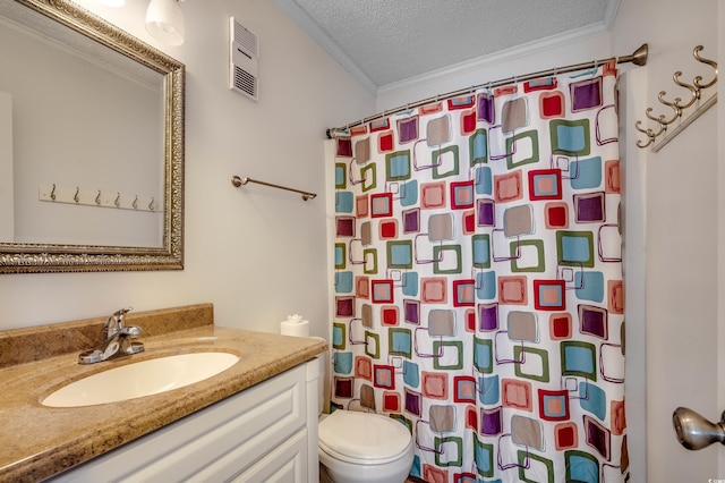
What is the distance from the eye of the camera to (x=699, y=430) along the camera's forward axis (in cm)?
45

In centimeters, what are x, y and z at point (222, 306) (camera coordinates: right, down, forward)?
(-58, 27, 136)

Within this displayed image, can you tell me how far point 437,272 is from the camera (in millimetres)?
1649

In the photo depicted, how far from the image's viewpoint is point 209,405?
2.26ft

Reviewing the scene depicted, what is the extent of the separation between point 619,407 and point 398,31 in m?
2.12

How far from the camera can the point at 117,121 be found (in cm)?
107

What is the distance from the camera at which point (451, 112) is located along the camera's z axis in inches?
64.3

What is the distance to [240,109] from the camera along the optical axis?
1467mm

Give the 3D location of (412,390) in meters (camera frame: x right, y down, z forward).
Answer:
(0.26, 0.78, 1.71)

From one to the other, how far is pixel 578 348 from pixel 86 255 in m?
1.81

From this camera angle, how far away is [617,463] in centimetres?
129

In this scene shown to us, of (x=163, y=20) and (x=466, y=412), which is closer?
(x=163, y=20)

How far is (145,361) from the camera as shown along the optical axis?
937mm

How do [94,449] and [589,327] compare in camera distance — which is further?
[589,327]

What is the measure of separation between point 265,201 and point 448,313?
1.04m

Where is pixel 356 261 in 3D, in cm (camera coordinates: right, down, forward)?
(-4, 12, 194)

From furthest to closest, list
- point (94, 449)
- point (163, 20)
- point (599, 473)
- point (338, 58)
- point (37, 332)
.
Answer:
point (338, 58) > point (599, 473) > point (163, 20) > point (37, 332) > point (94, 449)

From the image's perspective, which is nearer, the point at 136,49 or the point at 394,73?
the point at 136,49

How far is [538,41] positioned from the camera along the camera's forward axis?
203cm

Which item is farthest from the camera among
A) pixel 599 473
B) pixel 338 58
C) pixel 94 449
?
pixel 338 58

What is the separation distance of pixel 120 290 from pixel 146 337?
0.17 metres

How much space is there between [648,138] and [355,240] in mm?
1392

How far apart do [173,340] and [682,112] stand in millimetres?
1689
